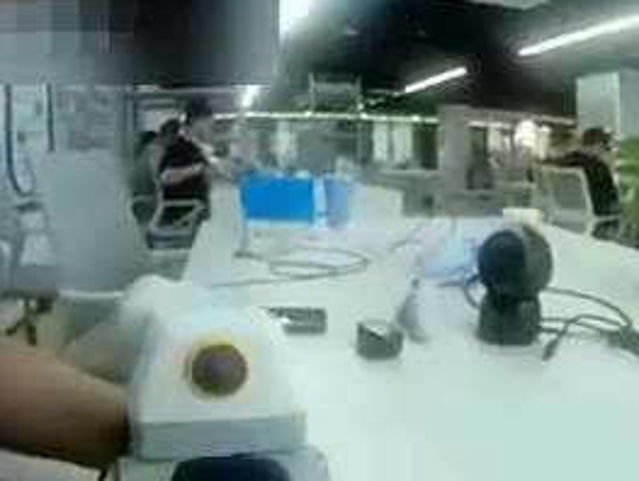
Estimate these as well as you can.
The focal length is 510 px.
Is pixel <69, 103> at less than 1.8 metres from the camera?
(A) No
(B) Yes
(A) No

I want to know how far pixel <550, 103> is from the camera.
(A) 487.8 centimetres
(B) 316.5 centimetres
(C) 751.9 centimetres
(A) 487.8 centimetres

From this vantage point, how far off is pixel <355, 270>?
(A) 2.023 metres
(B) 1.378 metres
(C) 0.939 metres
(C) 0.939 metres

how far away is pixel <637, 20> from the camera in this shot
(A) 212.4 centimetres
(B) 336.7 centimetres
(B) 336.7 centimetres

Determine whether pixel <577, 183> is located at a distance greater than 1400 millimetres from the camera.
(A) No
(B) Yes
(B) Yes

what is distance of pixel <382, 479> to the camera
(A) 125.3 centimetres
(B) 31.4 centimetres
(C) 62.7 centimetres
(B) 31.4 centimetres

